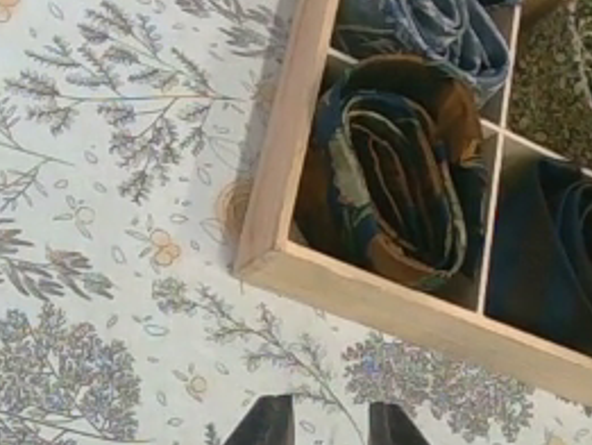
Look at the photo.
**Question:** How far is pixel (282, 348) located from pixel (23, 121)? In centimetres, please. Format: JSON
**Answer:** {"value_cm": 16.2}

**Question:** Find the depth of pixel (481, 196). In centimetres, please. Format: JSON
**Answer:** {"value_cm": 46.6}

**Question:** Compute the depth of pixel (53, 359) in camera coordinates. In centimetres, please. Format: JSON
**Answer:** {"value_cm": 43.1}

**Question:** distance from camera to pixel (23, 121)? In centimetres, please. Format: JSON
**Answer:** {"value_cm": 46.2}

